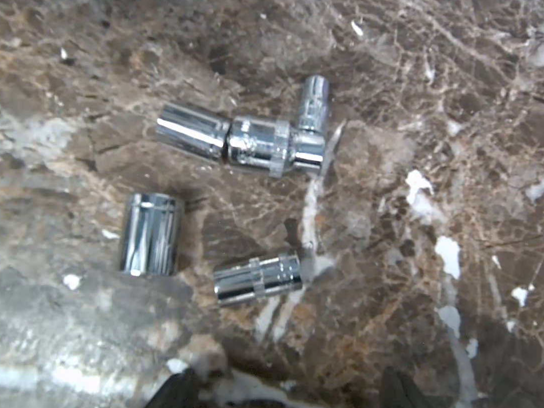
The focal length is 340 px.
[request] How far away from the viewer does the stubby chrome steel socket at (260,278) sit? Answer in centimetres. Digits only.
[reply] 10
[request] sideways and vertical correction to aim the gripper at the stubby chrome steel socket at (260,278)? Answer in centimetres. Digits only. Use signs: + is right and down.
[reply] (-1, -2)
